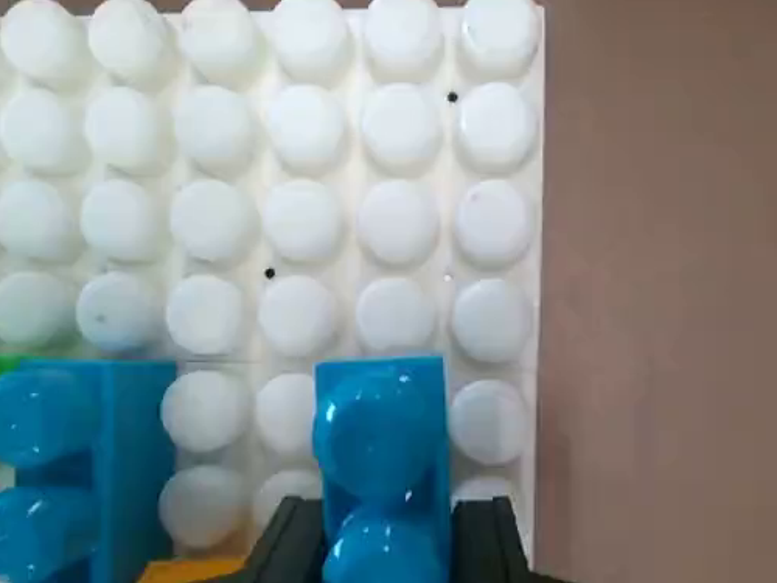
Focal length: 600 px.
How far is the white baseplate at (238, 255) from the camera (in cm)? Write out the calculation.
Real size ~ 18.3 cm
Edge pixels: (238, 2), (238, 551)
Apparent size = 551 - 2 = 549 px
Depth = focal length * real size / apparent size = 600 * 18.3 / 549 = 20.0 cm
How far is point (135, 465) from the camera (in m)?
0.186
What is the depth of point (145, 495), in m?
0.191
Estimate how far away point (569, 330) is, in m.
0.224
